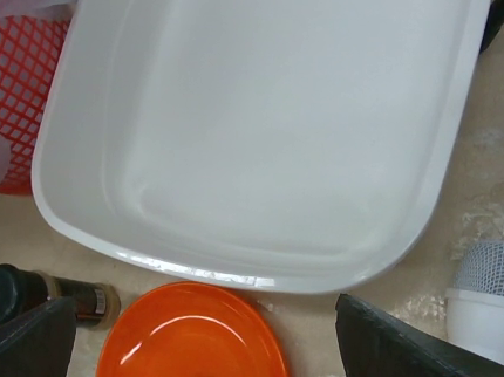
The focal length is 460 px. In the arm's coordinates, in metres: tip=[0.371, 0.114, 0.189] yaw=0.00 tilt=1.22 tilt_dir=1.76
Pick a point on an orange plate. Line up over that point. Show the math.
Orange plate: at (186, 331)
Spot straight below the gripper: (328, 347)
Gap right in the image ~ -0.099 m
Gap up in the image ~ 0.015 m
Image right, in the arm's axes = (cos(yaw), sin(yaw)) = (cos(0.00), sin(0.00)) = (1.000, 0.000)
Image up, in the arm's axes = (-sin(yaw), cos(yaw)) = (0.000, 1.000)
Move = gap right * image right + gap up * image up = -0.099 * (1.000, 0.000) + 0.015 * (0.000, 1.000) = (-0.099, 0.015) m
Target = tip + move = (0.371, 0.114) + (-0.099, 0.015) = (0.272, 0.129) m
Distance to move = sqrt((-0.099)**2 + 0.015**2) = 0.100 m
Lined up before moving (within 0.02 m)? 0.100 >= 0.02, so no
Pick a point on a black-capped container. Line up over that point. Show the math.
Black-capped container: at (8, 290)
Spot straight below the gripper: (328, 347)
Gap right in the image ~ -0.168 m
Gap up in the image ~ 0.033 m
Image right, in the arm's axes = (cos(yaw), sin(yaw)) = (cos(0.00), sin(0.00)) = (1.000, 0.000)
Image up, in the arm's axes = (-sin(yaw), cos(yaw)) = (0.000, 1.000)
Move = gap right * image right + gap up * image up = -0.168 * (1.000, 0.000) + 0.033 * (0.000, 1.000) = (-0.168, 0.033) m
Target = tip + move = (0.371, 0.114) + (-0.168, 0.033) = (0.203, 0.147) m
Distance to move = sqrt((-0.168)**2 + 0.033**2) = 0.171 m
Lined up before moving (within 0.02 m)? 0.171 >= 0.02, so no
